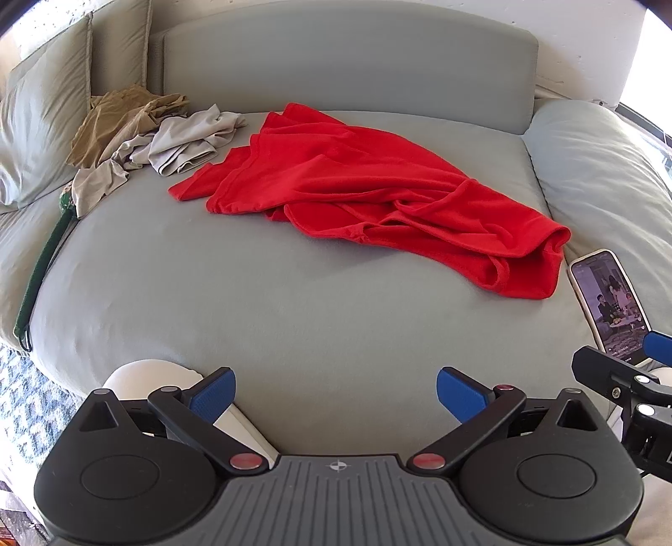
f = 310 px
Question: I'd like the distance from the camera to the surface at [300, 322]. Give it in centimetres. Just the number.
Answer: 27.4

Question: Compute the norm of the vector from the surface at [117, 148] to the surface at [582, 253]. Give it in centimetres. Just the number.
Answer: 81.4

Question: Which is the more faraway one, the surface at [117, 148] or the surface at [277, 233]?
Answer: surface at [117, 148]

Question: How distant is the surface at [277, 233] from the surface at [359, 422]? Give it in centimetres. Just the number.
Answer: 22.0

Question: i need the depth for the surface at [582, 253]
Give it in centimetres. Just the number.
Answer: 32.5

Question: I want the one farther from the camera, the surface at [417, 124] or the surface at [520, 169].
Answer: surface at [417, 124]

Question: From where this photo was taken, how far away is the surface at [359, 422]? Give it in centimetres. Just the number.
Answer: 22.6

